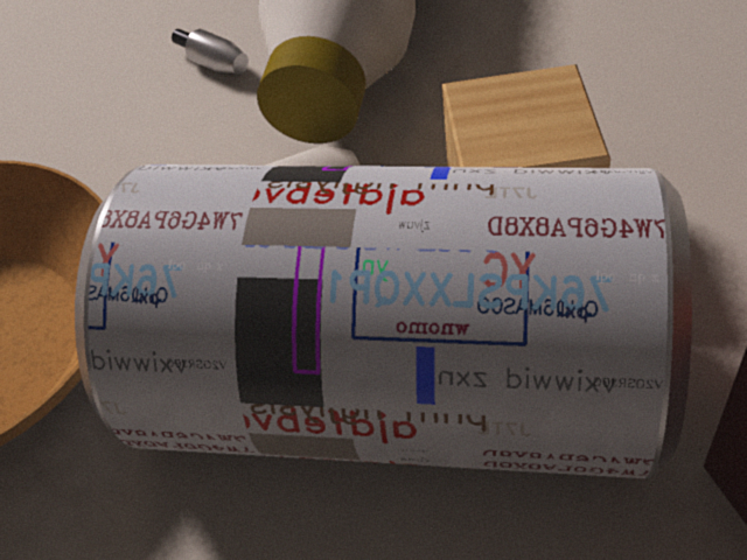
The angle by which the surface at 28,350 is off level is 0 deg.
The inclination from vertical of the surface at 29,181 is 27 deg.
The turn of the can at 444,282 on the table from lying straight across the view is 7 deg.
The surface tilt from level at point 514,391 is 58 deg.
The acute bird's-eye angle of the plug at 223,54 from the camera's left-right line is 37 deg.
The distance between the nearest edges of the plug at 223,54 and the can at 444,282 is 8.9 cm.
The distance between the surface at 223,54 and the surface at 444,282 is 16.9 cm.
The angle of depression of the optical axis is 51 deg.
